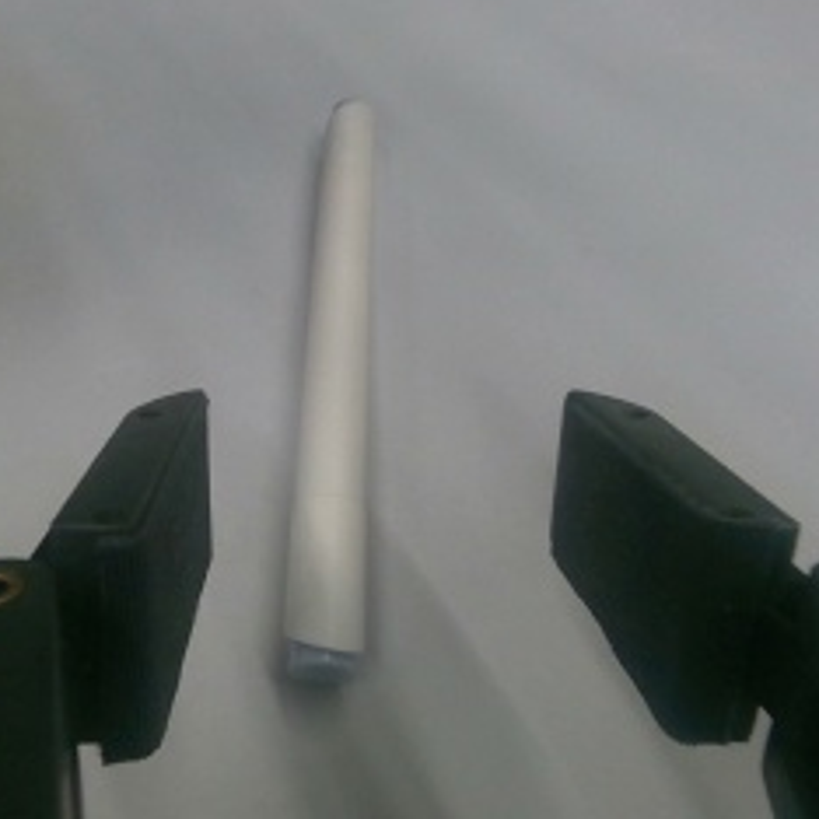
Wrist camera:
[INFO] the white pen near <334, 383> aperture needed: 1.3 centimeters
